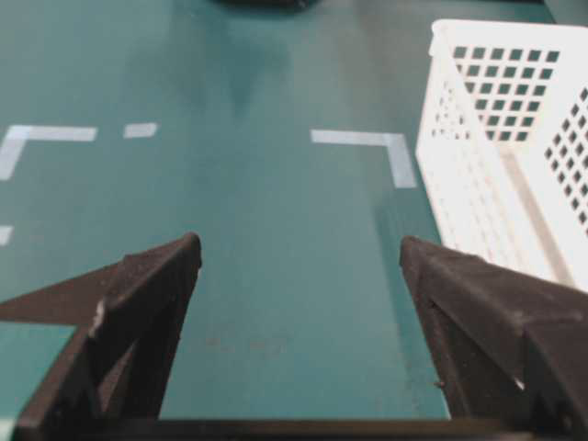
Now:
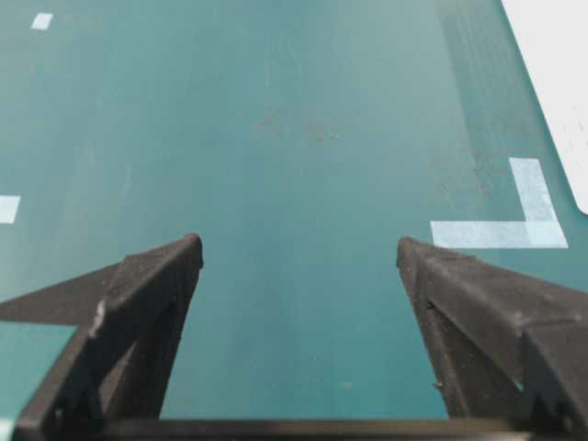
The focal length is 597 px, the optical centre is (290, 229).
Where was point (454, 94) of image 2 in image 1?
[386, 299]
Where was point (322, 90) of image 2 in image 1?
[265, 302]
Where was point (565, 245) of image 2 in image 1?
out of view
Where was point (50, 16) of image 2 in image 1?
[11, 231]
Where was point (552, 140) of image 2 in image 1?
hidden
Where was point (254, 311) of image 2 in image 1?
out of view
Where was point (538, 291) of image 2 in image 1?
on the gripper
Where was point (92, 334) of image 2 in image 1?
on the gripper
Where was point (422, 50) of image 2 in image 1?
[357, 252]
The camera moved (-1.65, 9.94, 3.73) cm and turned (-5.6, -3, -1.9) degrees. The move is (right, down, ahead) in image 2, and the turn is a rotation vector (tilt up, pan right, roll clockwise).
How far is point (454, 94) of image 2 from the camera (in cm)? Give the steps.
Same point in image 1: (386, 299)
Lens distortion: small
Corrected for the turn = (386, 299) rotated by (5.6, 3, 1.9) degrees = (416, 244)
Parallax in y = 244 - 94 = 150 px
Pixels from centre = 244 - 229 = 15 px
Depth = (focal length * move down - pixels from centre * move ahead) / parallax = (597 * 9.94 - 15 * 3.73) / 150 = (5934.18 - 55.95) / 150 = 5878.23 / 150 = 39.2 cm
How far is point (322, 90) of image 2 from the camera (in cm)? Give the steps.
Same point in image 1: (265, 302)
Lens distortion: small
Corrected for the turn = (265, 302) rotated by (5.6, 3, 1.9) degrees = (295, 243)
Parallax in y = 243 - 90 = 153 px
Pixels from centre = 243 - 229 = 14 px
Depth = (focal length * move down - pixels from centre * move ahead) / parallax = (597 * 9.94 - 14 * 3.73) / 153 = (5934.18 - 52.22) / 153 = 5881.96 / 153 = 38.4 cm
